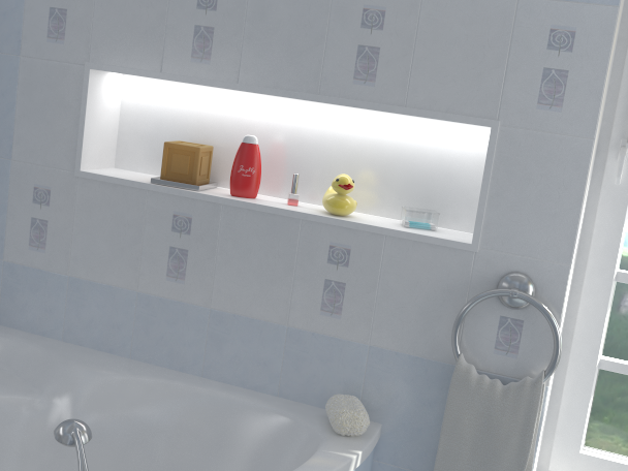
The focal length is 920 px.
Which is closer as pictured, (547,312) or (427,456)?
(547,312)

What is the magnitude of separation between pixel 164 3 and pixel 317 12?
0.48 meters

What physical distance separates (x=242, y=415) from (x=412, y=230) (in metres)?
0.73

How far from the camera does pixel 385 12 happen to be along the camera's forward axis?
2490 millimetres

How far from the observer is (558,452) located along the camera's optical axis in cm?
265

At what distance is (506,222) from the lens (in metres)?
2.44

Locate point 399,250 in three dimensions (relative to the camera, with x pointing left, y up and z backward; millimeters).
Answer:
(-237, -42, -2551)

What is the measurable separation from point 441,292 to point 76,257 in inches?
46.2

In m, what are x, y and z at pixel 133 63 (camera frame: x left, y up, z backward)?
(0.54, 0.52, -2.77)

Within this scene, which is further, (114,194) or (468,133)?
(114,194)

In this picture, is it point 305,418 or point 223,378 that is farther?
point 223,378

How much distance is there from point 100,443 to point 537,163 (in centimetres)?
147

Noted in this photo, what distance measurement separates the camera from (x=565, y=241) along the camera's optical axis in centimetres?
240

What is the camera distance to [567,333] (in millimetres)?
2627

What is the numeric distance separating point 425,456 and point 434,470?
0.08 m

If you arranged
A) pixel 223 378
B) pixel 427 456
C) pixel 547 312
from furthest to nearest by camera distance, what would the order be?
pixel 223 378, pixel 427 456, pixel 547 312

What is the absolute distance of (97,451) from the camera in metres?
2.66

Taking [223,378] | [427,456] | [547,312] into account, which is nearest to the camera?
[547,312]

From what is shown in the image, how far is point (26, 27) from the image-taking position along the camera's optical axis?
2.88 m

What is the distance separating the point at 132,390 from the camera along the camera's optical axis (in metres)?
2.72

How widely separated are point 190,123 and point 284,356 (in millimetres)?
815

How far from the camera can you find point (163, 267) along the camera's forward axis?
281 cm

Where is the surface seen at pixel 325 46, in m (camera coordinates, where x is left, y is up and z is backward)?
(-0.03, 0.53, -2.56)
